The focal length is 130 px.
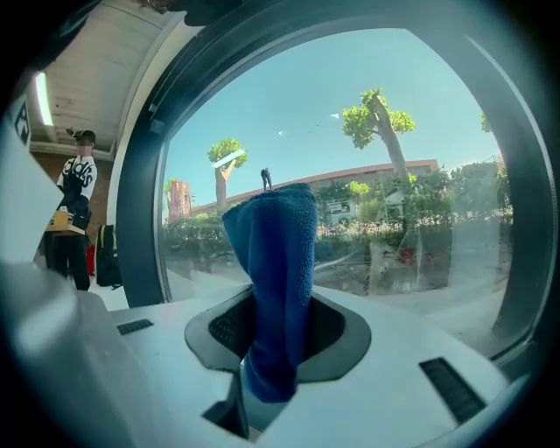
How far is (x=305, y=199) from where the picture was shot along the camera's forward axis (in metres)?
0.079

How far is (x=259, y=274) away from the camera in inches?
2.98

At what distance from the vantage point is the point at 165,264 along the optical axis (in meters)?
0.352

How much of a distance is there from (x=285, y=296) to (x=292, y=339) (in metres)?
0.032

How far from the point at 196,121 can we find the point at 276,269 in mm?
441

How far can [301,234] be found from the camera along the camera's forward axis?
73 millimetres

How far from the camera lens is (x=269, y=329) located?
71 mm

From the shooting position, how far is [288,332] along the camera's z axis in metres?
0.068

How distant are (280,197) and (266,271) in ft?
0.149

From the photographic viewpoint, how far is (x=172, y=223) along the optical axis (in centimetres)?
35.3

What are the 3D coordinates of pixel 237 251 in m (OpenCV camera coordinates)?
(-0.032, 0.022, 0.094)

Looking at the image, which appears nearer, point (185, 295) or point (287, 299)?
point (287, 299)

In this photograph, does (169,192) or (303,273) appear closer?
(303,273)

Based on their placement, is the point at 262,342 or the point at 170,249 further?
the point at 170,249

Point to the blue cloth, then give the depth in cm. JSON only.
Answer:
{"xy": [270, 281], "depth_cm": 7.4}

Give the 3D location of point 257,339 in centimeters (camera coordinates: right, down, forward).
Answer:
(-1.6, 8.4, 7.5)

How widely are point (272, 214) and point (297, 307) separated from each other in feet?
0.184

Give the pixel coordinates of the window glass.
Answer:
[367,165]

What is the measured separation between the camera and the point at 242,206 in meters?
0.090
